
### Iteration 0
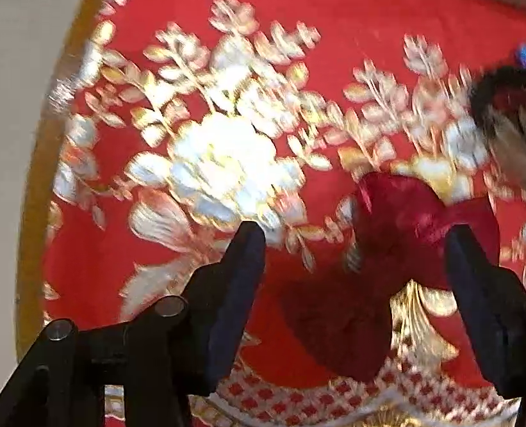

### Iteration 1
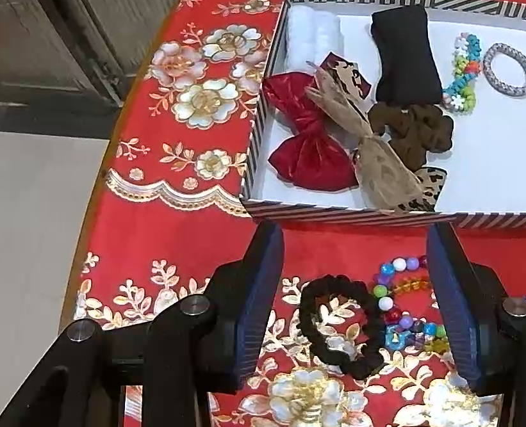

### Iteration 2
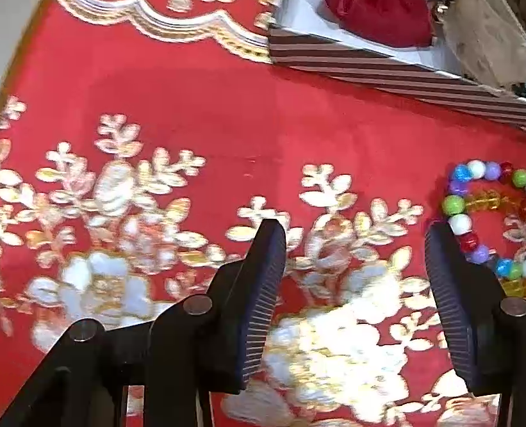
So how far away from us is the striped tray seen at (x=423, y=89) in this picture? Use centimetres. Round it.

16 cm.

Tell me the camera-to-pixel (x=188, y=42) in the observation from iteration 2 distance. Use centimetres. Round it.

18 cm.

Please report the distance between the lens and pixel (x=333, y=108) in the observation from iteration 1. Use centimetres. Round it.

26 cm.

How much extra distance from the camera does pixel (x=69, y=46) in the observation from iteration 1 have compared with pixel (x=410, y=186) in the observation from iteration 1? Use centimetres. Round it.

87 cm.

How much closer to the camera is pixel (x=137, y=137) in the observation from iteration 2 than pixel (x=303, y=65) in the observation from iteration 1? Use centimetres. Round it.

12 cm.

